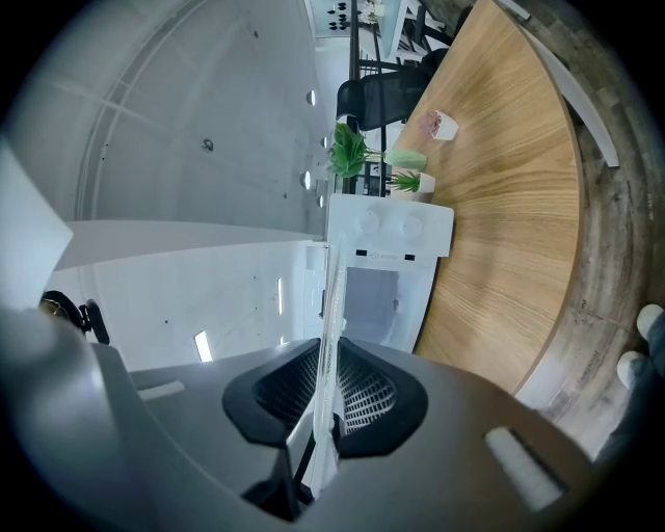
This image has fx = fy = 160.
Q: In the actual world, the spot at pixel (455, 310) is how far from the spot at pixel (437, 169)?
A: Best guess: 33.0 cm.
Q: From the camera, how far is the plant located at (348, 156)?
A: Around 33.2 cm.
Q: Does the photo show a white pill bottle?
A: nope
